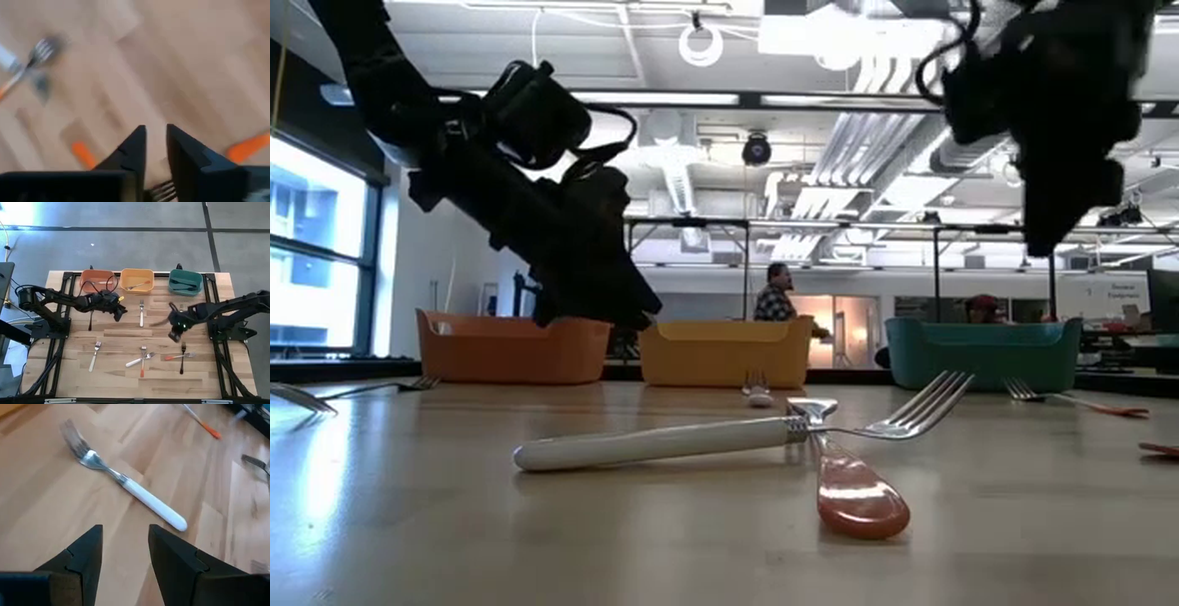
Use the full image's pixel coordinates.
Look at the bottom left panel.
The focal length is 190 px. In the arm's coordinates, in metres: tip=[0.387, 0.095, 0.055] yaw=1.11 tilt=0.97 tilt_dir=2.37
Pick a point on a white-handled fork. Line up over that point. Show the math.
White-handled fork: at (124, 486)
Where the gripper would land: (92, 561)
Error right in the picture ≈ 0.029 m
Error up in the picture ≈ 0.080 m
Picture right, in the arm's axes = (cos(yaw), sin(yaw)) = (cos(1.11), sin(1.11)) = (0.445, 0.896)
Picture up, in the arm's axes = (-sin(yaw), cos(yaw)) = (-0.896, 0.445)
Move = error right * picture right + error up * picture up = 0.029 * (0.445, 0.896) + 0.080 * (-0.896, 0.445) = (-0.059, 0.062) m
Target = tip + move = (0.387, 0.095) + (-0.059, 0.062) = (0.328, 0.157) m
Distance to move = sqrt((-0.059)^2 + 0.062^2) = 0.086 m
Lined up before the move (within 0.02 m)? 0.086 >= 0.02, so no
